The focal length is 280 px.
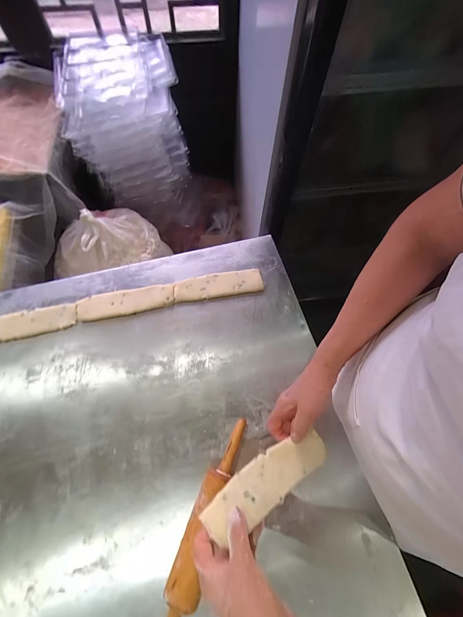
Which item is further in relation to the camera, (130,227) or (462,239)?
(130,227)

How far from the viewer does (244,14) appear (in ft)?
2.670

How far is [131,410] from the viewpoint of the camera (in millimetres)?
519

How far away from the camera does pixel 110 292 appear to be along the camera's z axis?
0.611m

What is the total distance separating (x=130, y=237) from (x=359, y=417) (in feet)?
2.385

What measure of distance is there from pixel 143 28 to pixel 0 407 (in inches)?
41.92

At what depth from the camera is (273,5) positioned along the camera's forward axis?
77.4 centimetres

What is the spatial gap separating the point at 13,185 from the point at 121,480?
30.12 inches

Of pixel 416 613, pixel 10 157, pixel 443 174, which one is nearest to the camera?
pixel 416 613

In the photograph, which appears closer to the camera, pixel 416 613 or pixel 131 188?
pixel 416 613

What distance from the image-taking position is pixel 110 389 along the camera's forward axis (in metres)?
0.535

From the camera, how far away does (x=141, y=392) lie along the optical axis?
20.92 inches

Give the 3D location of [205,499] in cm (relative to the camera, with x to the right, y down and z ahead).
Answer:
(-3.8, 28.8, 41.5)

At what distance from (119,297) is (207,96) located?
906 millimetres

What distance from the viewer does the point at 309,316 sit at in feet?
4.321

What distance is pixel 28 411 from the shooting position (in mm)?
518

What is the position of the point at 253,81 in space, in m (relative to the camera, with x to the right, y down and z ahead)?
(0.083, -0.861, 1.045)

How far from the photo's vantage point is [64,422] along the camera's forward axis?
0.511m

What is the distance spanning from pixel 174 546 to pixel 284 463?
217mm

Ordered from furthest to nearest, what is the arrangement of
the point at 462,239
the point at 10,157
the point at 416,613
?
the point at 10,157 → the point at 416,613 → the point at 462,239

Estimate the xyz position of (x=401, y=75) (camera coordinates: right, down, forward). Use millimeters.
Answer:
(326, -447, 527)

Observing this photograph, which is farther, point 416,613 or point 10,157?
point 10,157

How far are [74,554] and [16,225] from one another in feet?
2.435
